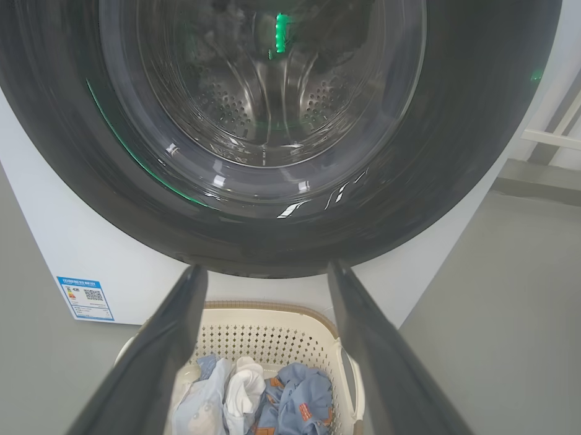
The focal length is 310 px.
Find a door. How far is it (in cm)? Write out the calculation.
Position in the image: (469, 124)
Edge pixels: (30, 139), (510, 139)
Span in pixels = 510 - 30 = 480 px
Real span ≈ 43.9 cm
Distance = focal length * real span / span in pixels = 310 * 43.9 / 480 = 28.4 cm
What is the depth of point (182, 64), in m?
0.314
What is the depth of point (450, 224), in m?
0.388
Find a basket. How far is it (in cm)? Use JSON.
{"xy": [263, 309], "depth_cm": 46.1}
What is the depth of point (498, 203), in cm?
105.9
